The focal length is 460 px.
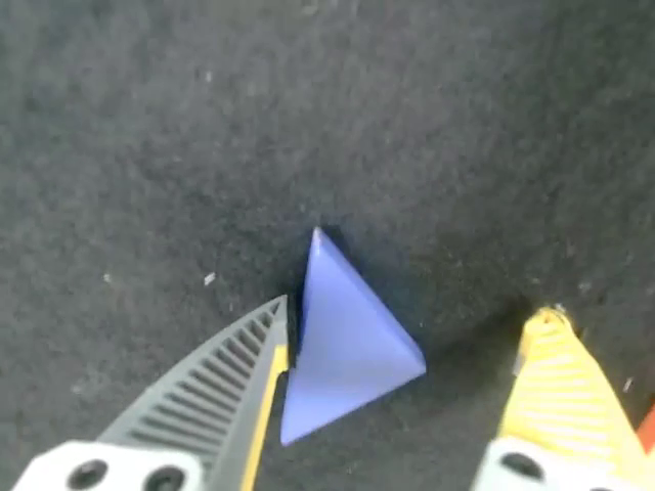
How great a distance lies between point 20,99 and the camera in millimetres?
90

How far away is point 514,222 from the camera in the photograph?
0.102 metres

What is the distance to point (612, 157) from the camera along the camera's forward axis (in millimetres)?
95

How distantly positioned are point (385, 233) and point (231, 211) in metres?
0.034

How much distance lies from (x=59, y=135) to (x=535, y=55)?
92 mm

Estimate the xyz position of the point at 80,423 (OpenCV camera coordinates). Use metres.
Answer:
(-0.069, 0.054, 0.137)

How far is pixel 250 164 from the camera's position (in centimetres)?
9.6

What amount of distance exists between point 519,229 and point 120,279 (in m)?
0.092

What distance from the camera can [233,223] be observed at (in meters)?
0.103

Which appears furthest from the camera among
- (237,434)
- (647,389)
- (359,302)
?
(647,389)

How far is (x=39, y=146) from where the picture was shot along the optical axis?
0.094 m

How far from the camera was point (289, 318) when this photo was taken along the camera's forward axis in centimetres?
11.1

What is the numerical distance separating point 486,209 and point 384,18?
4.5cm

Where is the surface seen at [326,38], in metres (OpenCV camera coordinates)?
(0.002, -0.036, 0.084)

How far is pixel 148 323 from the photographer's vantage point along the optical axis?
0.117 metres

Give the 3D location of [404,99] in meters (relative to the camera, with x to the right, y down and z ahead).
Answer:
(0.017, -0.027, 0.089)

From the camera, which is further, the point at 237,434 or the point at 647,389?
the point at 647,389

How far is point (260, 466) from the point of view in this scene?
0.146 m

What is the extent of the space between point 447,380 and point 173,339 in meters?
0.074

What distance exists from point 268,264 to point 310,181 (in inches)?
0.91

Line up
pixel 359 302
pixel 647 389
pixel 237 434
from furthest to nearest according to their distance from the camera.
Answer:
pixel 647 389 → pixel 359 302 → pixel 237 434

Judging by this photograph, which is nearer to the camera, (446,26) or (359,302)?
(446,26)

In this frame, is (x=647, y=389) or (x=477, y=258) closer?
(x=477, y=258)
